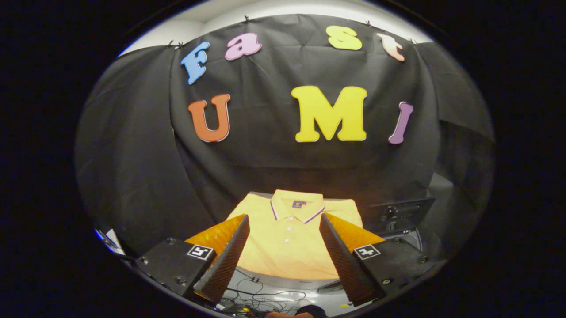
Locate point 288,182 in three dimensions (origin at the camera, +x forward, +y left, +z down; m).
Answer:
(0.854, -0.011, 0.149)

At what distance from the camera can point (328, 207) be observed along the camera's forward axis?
38.8 cm

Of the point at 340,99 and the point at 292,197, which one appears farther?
the point at 340,99

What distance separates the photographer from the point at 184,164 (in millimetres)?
853

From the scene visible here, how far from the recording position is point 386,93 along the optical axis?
52.1cm

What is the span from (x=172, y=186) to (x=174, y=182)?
0.118 ft

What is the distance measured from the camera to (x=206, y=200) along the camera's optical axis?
100.7cm

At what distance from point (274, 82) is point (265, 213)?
0.652 metres

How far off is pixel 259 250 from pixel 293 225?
0.381ft

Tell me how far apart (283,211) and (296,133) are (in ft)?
1.514

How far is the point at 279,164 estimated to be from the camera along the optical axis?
80.8cm

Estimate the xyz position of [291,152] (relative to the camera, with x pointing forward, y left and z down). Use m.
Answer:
(0.759, -0.024, -0.052)

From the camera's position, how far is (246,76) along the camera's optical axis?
59.9 cm

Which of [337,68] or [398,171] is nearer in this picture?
[337,68]

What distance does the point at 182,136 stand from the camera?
75.4 centimetres

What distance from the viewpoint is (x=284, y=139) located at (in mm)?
733

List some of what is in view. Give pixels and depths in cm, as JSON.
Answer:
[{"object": "folded yellow polo shirt", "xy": [287, 239], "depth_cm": 28.9}]

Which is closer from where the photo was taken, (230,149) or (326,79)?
(326,79)
